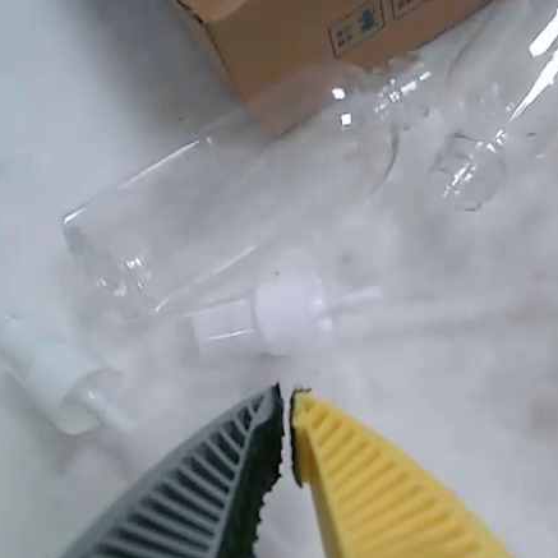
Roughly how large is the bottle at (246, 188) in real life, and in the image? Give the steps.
Actual span ≈ 14.7 cm
Opposite edges: (90, 284), (432, 76)
Span in the image = √((432 − 90)² + (284 − 76)²) = 400 px
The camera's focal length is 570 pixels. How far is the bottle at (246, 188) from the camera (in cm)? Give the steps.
Depth = focal length × actual span / span in the image = 570 × 14.7 / 400 = 20.9 cm
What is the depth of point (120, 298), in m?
0.209
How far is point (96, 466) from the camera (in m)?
0.186
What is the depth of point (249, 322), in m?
0.174
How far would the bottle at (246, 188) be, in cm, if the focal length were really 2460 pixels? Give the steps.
Depth = focal length × actual span / span in the image = 2460 × 14.7 / 400 = 90.4 cm
